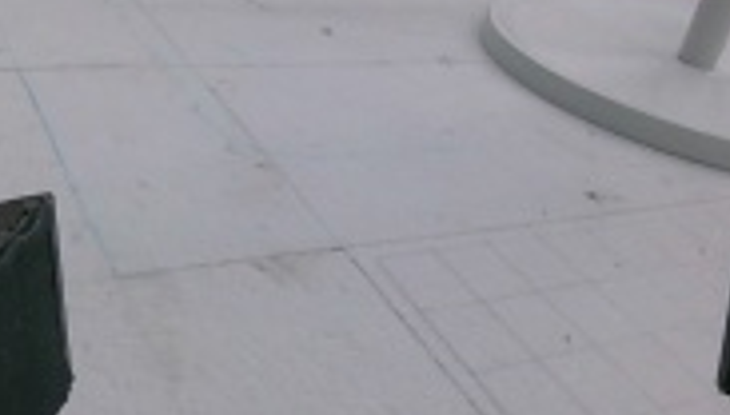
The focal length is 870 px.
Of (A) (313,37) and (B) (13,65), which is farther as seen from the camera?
(A) (313,37)

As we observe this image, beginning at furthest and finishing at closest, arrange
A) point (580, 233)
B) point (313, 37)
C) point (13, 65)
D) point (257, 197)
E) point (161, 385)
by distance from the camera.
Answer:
point (313, 37) → point (13, 65) → point (580, 233) → point (257, 197) → point (161, 385)

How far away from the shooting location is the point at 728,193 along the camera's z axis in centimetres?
33.1

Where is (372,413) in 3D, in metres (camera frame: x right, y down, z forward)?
(0.001, 0.045, 0.190)

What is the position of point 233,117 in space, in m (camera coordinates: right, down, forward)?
(-0.047, -0.032, 0.303)

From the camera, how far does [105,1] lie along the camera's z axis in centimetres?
37.8

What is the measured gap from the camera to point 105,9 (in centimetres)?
36.8

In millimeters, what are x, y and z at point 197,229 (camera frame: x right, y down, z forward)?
(-47, 6, 238)

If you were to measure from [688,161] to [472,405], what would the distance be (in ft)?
0.631

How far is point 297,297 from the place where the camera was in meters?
0.221

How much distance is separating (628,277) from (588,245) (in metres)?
0.018

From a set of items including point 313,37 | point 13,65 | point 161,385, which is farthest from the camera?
point 313,37

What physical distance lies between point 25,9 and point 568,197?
0.751 feet

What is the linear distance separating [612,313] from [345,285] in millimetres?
75

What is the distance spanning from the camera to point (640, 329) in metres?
0.240

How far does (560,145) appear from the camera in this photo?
0.339m

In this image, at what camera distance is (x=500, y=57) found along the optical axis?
0.403 meters

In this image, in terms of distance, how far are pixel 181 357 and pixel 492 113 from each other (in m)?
0.198

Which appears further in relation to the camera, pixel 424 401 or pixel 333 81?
pixel 333 81

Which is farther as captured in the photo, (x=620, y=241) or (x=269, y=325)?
(x=620, y=241)

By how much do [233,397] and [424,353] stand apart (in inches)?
1.99

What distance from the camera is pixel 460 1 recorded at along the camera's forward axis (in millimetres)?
487

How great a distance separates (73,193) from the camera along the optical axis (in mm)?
240
